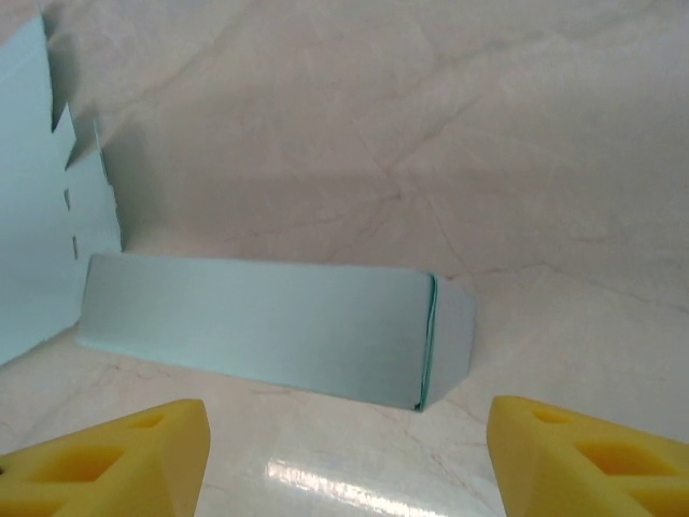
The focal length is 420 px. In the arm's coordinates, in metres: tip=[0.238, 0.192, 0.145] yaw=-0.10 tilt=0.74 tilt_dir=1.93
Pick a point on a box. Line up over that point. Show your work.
Box: at (269, 323)
Spot straight below the gripper: (390, 399)
Offset right in the picture ≈ -0.041 m
Offset up in the picture ≈ 0.023 m
Picture right, in the arm's axes = (cos(yaw), sin(yaw)) = (cos(-0.10), sin(-0.10)) = (0.995, -0.100)
Picture up, in the arm's axes = (-sin(yaw), cos(yaw)) = (0.100, 0.995)
Move = offset right · picture right + offset up · picture up = -0.041 · (0.995, -0.100) + 0.023 · (0.100, 0.995) = (-0.038, 0.027) m
Target = tip + move = (0.238, 0.192) + (-0.038, 0.027) = (0.200, 0.219) m
Distance to move = √((-0.038)² + 0.027²) = 0.047 m
Lined up to begin with (within 0.02 m)? 0.047 ≥ 0.02, so no
